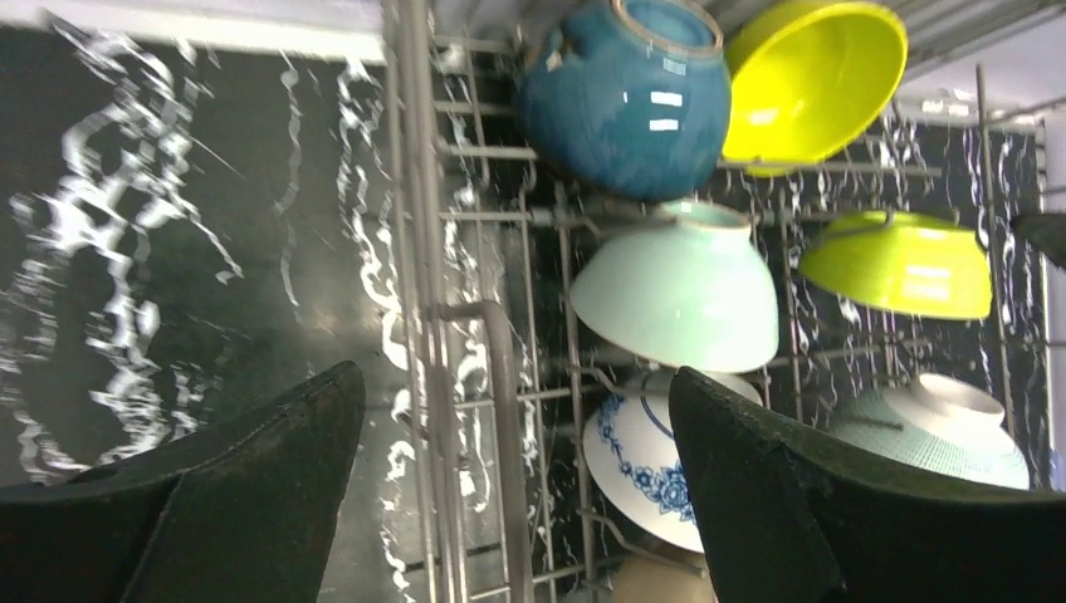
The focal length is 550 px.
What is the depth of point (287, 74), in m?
0.295
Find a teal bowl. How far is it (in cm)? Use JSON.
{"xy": [671, 292], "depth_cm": 27.1}
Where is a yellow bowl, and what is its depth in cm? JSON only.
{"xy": [908, 266], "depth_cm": 33.1}
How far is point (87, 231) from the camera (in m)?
0.258
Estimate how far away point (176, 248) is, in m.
0.273
